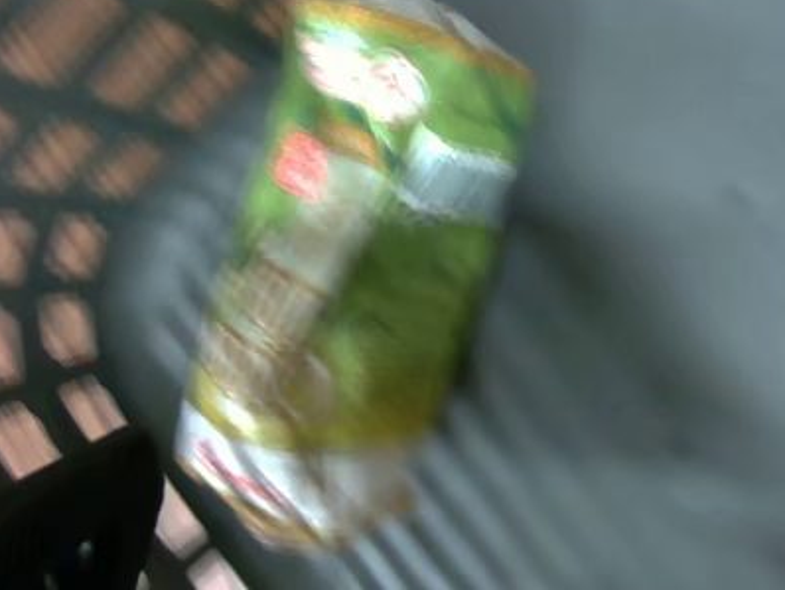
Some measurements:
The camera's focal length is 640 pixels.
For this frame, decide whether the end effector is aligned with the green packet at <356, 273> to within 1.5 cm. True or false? false
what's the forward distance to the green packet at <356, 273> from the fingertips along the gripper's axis 61 mm
